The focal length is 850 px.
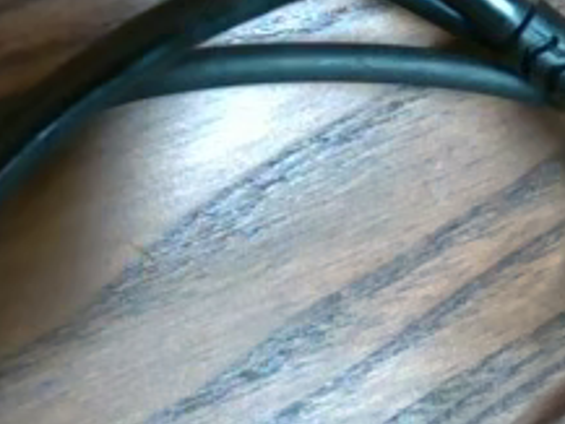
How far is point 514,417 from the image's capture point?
0.112 m

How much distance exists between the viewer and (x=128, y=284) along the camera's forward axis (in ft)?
0.314

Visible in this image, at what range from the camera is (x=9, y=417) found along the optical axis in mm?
96

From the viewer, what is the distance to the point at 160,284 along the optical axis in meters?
0.097

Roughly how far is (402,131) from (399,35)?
0.035 ft

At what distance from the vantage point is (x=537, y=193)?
0.105 metres

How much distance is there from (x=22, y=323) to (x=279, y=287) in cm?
2.7

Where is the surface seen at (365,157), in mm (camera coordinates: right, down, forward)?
(10, -6, 99)

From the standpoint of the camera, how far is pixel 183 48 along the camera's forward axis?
8.5cm

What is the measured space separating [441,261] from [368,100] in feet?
0.073

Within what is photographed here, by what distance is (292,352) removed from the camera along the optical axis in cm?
10.2

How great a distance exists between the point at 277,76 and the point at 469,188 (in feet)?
0.091

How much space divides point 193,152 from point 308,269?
0.019 meters

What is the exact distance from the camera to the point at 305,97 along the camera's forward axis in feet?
0.313

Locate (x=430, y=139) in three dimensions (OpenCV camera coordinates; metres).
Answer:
(0.018, -0.009, 0.100)

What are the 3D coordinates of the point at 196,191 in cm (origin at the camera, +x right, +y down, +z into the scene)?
(-0.9, -0.2, 9.5)

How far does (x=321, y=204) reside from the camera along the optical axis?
0.324ft
